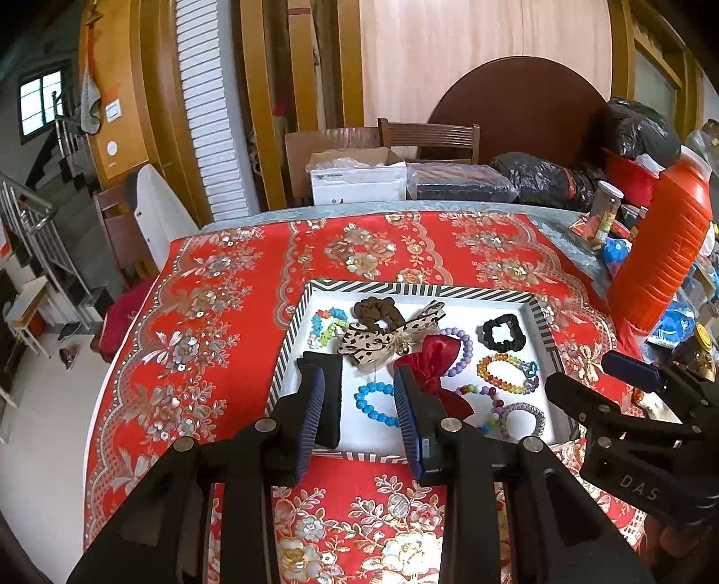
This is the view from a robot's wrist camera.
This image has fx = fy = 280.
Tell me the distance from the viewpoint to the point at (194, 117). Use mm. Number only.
772
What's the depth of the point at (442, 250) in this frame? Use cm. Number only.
49.7
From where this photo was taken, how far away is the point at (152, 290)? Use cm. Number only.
45.1
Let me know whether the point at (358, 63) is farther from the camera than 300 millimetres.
yes
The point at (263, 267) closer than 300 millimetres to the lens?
no
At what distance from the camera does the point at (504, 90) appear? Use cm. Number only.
81.1
